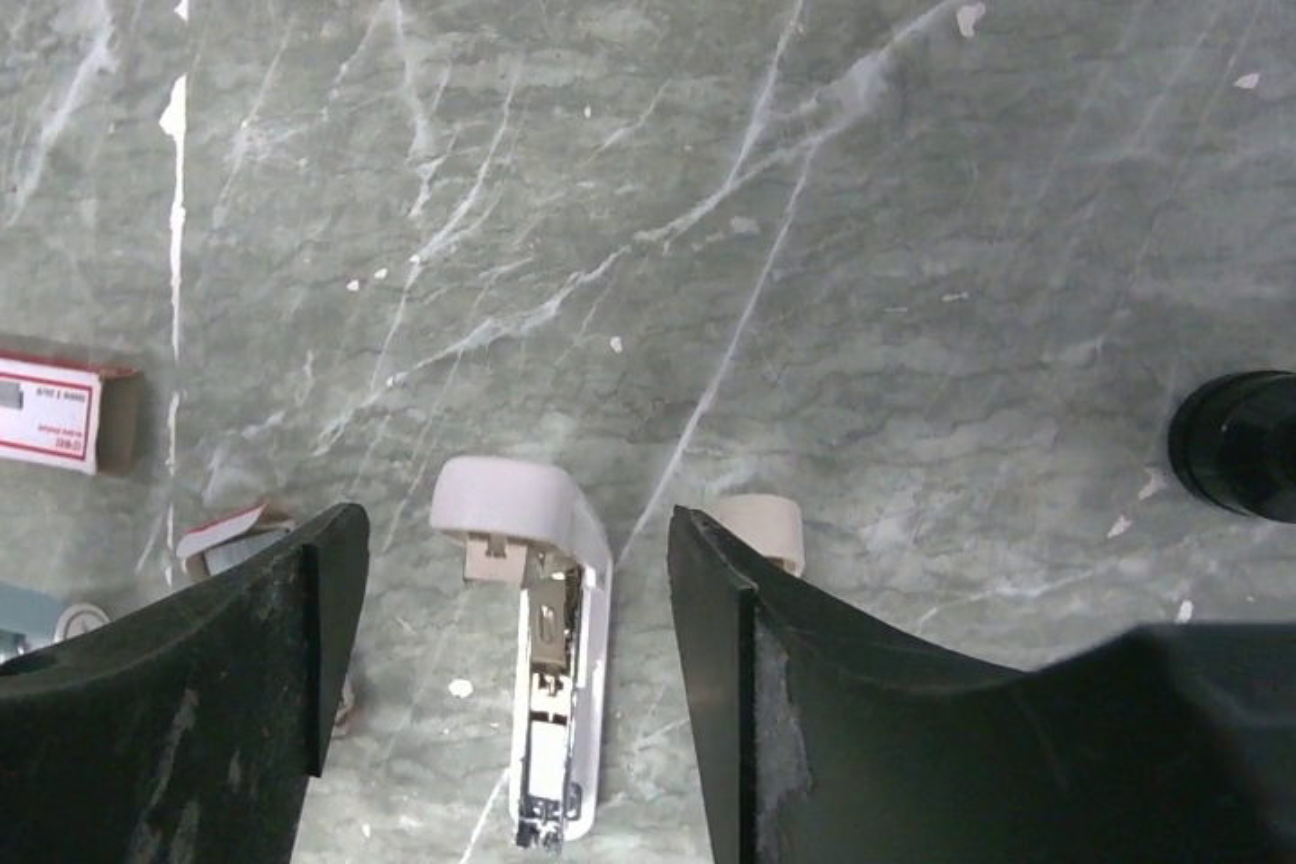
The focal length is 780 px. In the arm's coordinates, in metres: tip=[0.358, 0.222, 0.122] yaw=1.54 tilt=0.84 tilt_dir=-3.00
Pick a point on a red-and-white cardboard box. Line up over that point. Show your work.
Red-and-white cardboard box: at (36, 409)
Spot straight below the gripper: (517, 525)
Offset right in the image ≈ -0.201 m
Offset up in the image ≈ 0.020 m
Image right, in the arm's axes = (cos(yaw), sin(yaw)) = (cos(1.54), sin(1.54)) = (0.031, 1.000)
Image up, in the arm's axes = (-sin(yaw), cos(yaw)) = (-1.000, 0.031)
Move = offset right · image right + offset up · image up = -0.201 · (0.031, 1.000) + 0.020 · (-1.000, 0.031) = (-0.026, -0.200) m
Target = tip + move = (0.358, 0.222) + (-0.026, -0.200) = (0.332, 0.022) m
Length of the move = √((-0.026)² + (-0.200)²) = 0.202 m
Lined up before moving (within 0.02 m)? 0.202 ≥ 0.02, so no
